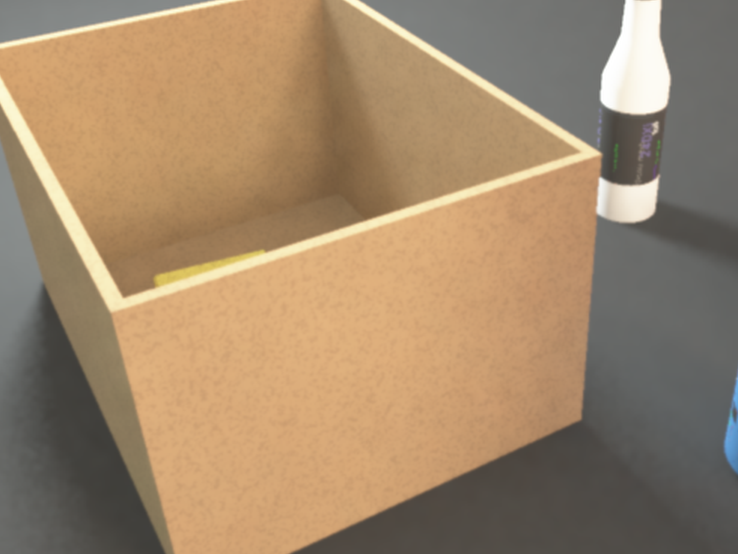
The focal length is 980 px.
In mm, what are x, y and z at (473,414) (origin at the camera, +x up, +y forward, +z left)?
(-92, 655, -70)

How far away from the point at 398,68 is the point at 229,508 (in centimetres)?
37.9

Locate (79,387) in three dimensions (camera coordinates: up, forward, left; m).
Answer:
(-0.086, 0.786, 0.224)

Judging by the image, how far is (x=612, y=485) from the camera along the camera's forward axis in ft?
2.169

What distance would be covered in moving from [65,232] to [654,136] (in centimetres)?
54.4

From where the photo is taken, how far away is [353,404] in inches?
23.49

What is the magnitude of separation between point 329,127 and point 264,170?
0.249 feet

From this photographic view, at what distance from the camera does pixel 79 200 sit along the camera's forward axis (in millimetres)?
880

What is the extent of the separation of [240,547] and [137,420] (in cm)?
12.4

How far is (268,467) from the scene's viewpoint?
590mm

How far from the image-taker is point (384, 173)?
882mm

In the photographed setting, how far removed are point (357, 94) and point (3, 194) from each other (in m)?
0.411

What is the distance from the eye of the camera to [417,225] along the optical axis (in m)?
0.550

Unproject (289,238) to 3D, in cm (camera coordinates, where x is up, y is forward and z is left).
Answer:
(3.7, 94.0, 7.4)

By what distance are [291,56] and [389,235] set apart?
409mm

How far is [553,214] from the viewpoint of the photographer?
59.7cm

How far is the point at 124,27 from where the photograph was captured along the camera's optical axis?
0.822 meters

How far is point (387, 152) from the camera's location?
2.826ft
